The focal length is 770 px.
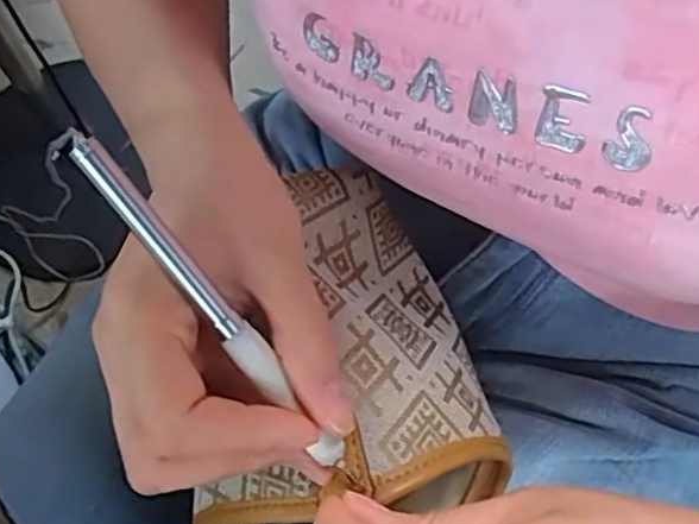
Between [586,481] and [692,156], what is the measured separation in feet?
0.686

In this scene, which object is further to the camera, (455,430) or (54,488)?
(54,488)

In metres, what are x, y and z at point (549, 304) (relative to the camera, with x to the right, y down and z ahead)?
(0.097, 0.021, 0.371)

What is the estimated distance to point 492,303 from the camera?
0.377m

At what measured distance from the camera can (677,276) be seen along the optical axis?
248 millimetres

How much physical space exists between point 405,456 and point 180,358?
0.090m

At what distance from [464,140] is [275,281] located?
7.9 centimetres

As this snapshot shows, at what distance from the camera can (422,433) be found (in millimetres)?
274

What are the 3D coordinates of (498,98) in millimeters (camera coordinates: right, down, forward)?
(46, -51, 238)

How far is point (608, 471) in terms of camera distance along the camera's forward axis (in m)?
0.374

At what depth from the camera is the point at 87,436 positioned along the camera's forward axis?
1.332 feet

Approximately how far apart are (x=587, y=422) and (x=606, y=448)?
15 mm

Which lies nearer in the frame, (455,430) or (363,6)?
(363,6)

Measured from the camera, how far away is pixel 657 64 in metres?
0.204

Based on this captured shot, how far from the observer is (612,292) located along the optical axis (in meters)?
0.351

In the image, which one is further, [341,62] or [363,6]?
[341,62]

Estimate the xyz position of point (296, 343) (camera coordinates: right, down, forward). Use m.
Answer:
(-0.016, 0.025, 0.237)

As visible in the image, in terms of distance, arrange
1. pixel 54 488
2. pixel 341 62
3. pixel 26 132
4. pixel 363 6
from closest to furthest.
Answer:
pixel 363 6
pixel 341 62
pixel 54 488
pixel 26 132

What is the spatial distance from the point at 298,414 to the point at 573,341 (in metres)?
0.190

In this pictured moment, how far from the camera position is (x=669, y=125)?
0.212m

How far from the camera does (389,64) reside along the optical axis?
0.253 metres

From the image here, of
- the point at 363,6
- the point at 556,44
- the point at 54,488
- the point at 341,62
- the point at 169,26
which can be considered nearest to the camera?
the point at 556,44

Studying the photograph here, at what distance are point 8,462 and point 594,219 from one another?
1.098 feet
